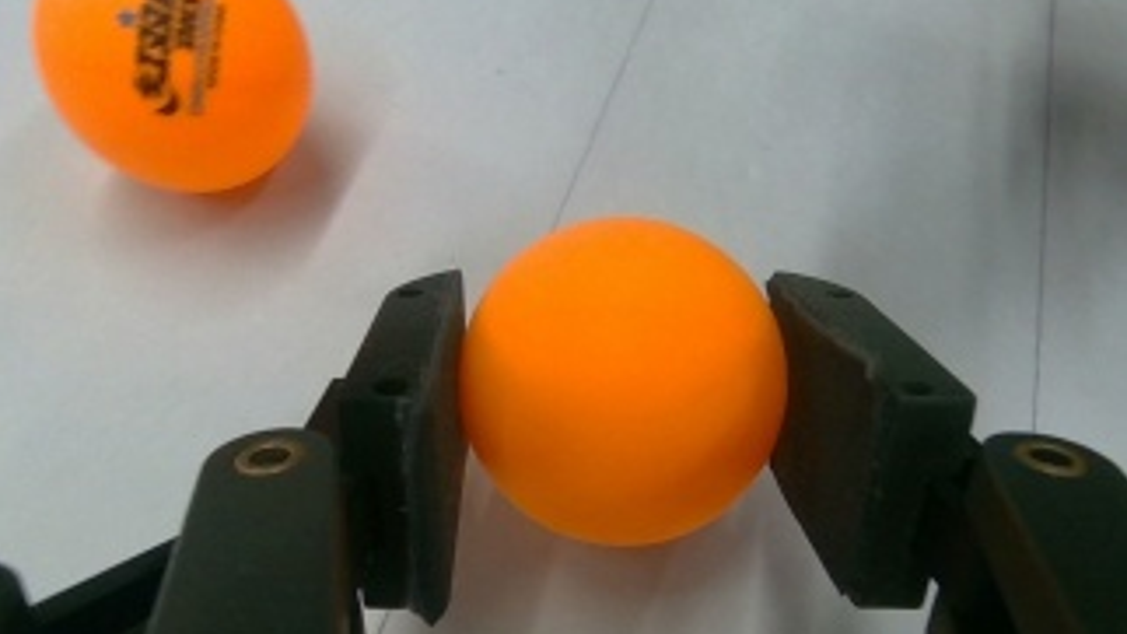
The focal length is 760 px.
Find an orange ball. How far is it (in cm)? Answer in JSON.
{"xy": [621, 373], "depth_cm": 7.1}
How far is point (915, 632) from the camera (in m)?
0.115
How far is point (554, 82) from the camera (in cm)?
16.0
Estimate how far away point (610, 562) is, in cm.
11.5
